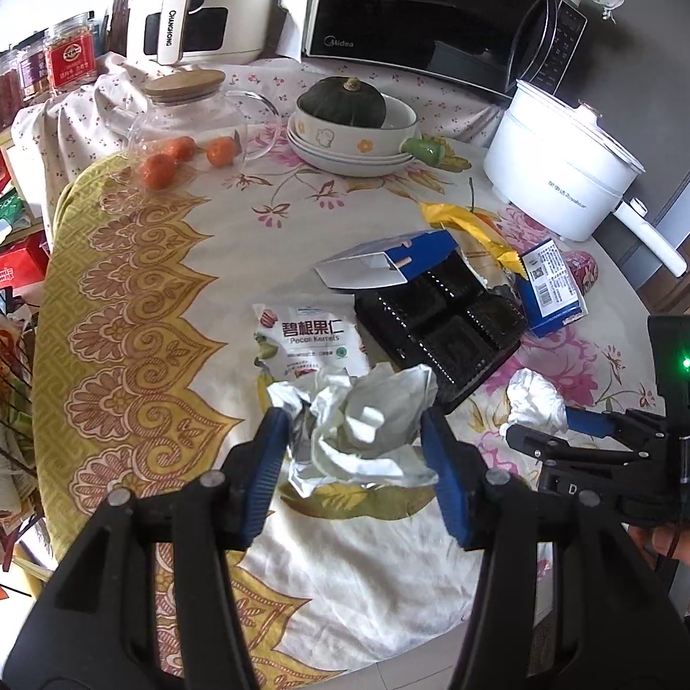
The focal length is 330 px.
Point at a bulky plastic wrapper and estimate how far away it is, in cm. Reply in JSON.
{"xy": [354, 430], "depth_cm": 11.5}
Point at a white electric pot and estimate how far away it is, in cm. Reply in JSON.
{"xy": [551, 161], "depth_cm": 31.9}
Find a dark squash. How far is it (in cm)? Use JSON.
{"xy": [336, 99], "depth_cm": 28.6}
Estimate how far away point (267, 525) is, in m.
0.162
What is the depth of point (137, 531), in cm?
5.7
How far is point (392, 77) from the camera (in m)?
0.384
